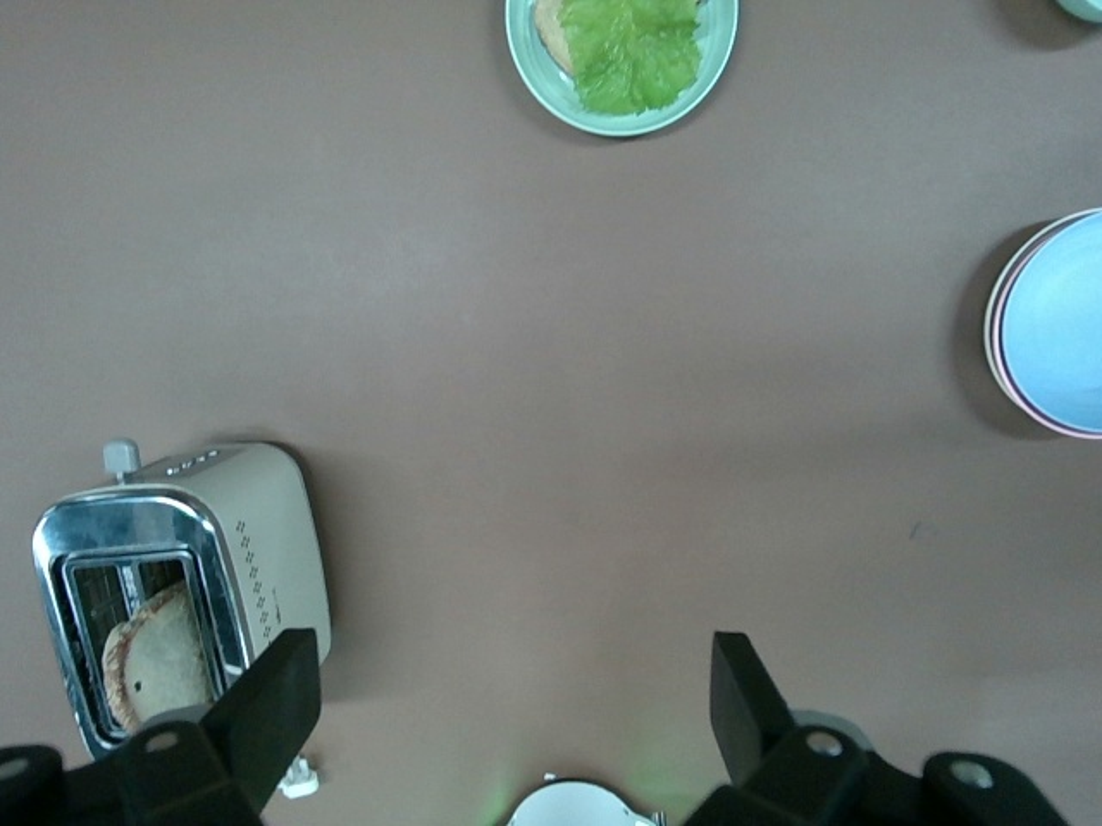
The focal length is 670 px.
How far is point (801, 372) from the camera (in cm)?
64.8
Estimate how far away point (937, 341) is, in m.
0.640
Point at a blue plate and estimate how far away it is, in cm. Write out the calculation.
Pixel: (1059, 329)
Edges: (1051, 240), (1051, 419)
Size in pixels = 419 − 240 = 179 px
Actual size ≈ 16.2 cm
Depth = focal length × actual size / size in pixels = 670 × 16.2 / 179 = 60.6 cm
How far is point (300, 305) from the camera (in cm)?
64.7
